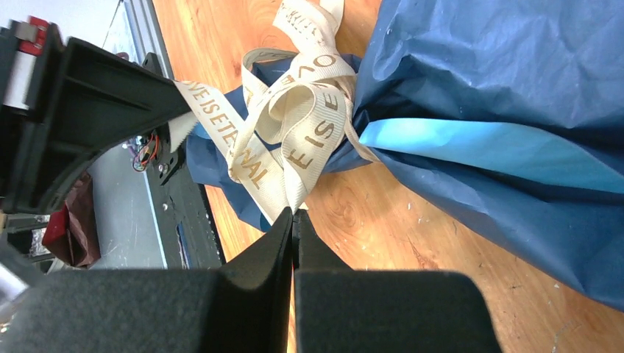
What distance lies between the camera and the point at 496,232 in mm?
118

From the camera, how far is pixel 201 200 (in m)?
0.372

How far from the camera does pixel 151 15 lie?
19.33 inches

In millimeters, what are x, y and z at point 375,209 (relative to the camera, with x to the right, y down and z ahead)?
(46, 24, 219)

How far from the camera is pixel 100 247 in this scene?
0.614m

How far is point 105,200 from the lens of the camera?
601 mm

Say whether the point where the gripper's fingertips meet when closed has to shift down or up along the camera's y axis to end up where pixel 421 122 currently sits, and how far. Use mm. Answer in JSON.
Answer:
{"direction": "up", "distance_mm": 39}

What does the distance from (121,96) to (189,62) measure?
23.7cm

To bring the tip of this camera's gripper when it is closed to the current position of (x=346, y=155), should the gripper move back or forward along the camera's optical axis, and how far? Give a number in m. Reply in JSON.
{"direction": "forward", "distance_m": 0.058}

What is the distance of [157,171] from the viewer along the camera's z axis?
0.444m

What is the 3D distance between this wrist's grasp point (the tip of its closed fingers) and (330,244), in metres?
0.104

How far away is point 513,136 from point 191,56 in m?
0.399

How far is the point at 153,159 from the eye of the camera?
1.481 ft

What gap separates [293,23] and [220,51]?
185mm

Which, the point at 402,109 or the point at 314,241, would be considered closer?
the point at 314,241

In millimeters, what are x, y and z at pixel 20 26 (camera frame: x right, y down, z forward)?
(-142, -73, 155)

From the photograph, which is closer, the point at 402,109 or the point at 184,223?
the point at 402,109

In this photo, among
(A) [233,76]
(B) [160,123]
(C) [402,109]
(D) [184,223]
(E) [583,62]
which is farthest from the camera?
(D) [184,223]

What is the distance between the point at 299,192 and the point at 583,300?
0.463 feet

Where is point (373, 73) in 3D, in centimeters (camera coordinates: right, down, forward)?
(2.8, -4.3, 13.6)

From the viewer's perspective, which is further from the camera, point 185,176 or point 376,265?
point 185,176

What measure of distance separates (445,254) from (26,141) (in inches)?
9.27

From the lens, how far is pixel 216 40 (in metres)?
0.364

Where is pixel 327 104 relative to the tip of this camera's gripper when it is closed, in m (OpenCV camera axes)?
(0.015, -0.053, 0.004)

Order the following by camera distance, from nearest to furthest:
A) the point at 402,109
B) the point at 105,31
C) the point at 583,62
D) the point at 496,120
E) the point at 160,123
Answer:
the point at 583,62
the point at 496,120
the point at 402,109
the point at 160,123
the point at 105,31

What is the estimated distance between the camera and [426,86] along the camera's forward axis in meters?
0.127

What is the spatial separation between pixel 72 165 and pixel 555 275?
0.227 m
